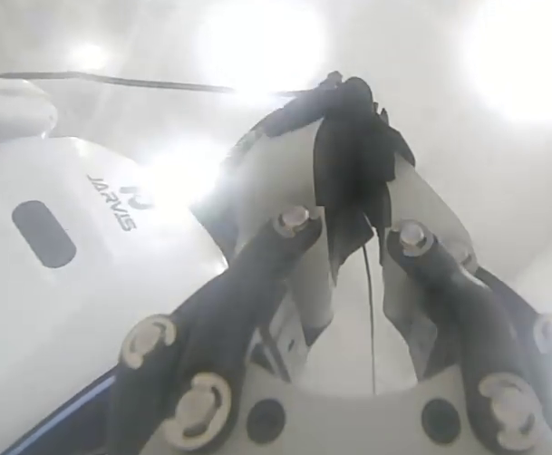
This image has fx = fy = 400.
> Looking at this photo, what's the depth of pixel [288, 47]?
270 cm
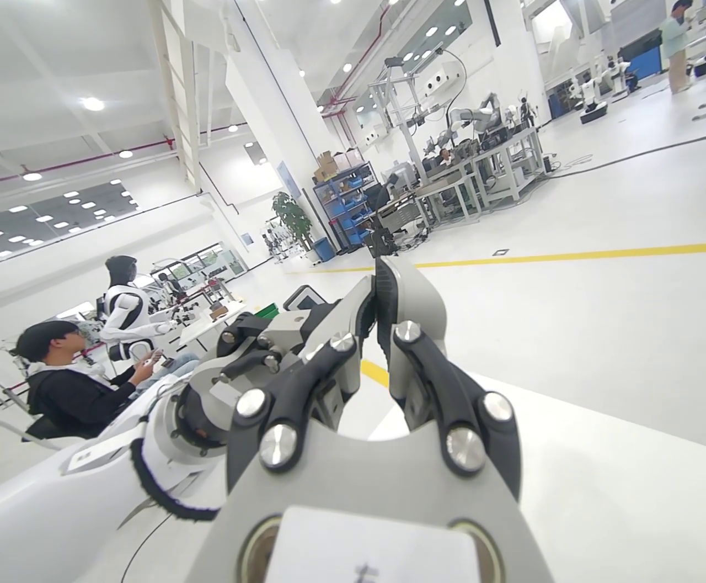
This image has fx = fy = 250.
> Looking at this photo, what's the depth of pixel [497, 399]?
7 cm
